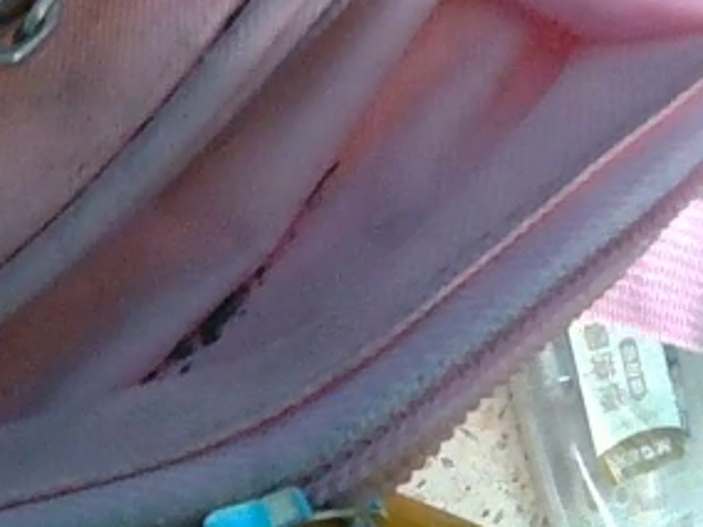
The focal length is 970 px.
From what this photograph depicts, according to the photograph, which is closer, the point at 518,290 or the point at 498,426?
the point at 518,290

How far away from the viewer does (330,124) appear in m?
0.098

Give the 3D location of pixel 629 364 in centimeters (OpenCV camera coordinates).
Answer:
(5.7, 2.1, 20.7)

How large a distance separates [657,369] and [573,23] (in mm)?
128

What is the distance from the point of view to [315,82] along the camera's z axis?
0.098 m

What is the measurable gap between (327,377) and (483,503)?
0.144m

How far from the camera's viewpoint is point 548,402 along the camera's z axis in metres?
0.204

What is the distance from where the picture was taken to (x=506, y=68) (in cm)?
9.7

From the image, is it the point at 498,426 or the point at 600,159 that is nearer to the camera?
the point at 600,159

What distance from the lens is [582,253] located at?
85 millimetres

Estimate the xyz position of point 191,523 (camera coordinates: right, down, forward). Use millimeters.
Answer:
(-12, 19, 73)

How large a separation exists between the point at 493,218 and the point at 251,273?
0.024 meters

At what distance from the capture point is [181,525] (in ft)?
0.238

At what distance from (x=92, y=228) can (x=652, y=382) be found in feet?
0.489

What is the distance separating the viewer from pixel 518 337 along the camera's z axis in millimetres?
83

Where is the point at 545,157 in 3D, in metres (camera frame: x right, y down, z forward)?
(0.018, -0.010, 0.089)

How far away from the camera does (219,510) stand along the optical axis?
73 mm

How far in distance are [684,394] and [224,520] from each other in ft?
0.532

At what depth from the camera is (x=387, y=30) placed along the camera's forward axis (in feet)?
0.323
